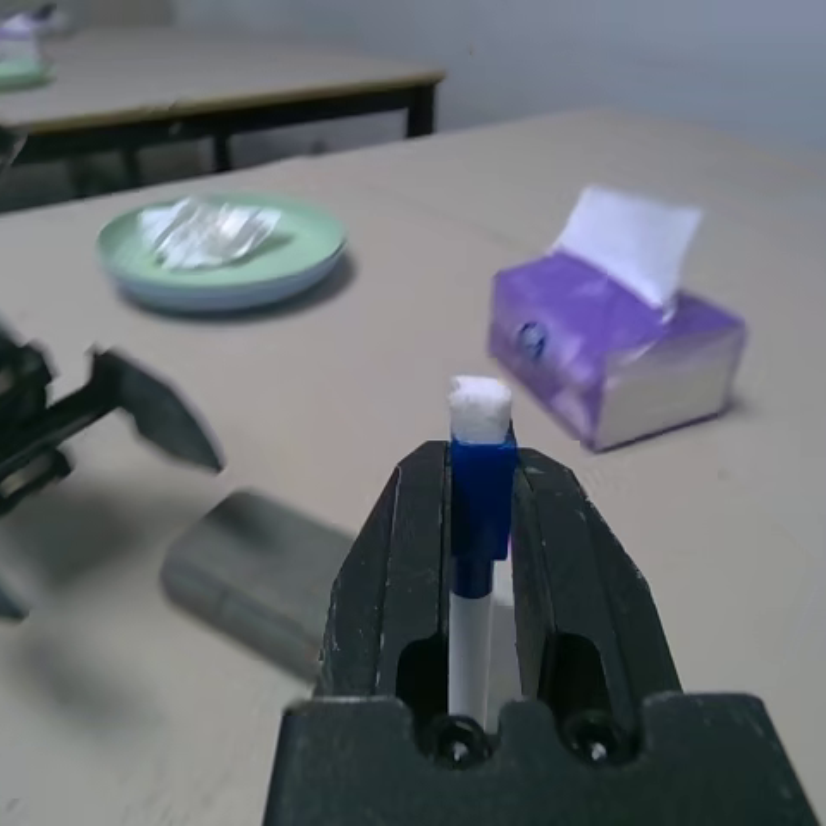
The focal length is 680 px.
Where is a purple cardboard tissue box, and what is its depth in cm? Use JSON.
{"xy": [623, 370], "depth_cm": 34.5}
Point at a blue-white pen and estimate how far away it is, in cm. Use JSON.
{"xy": [480, 446], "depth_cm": 11.6}
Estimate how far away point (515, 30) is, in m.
1.72
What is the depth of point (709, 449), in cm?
37.0
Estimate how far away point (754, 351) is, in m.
0.46
